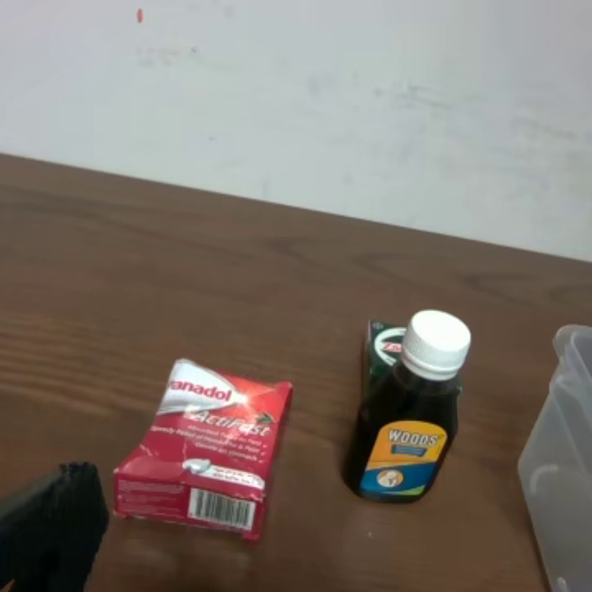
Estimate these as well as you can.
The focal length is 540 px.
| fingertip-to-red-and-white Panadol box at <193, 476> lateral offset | 2.7 inches to the left |
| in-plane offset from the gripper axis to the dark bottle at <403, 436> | 1.2 inches to the right, 4.2 inches down |
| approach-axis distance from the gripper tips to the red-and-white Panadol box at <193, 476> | 4.5 inches |
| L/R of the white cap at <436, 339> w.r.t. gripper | right |
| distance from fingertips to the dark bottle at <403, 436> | 7.0 inches |
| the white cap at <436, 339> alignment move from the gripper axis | 1.7 inches to the right, 2.1 inches down |
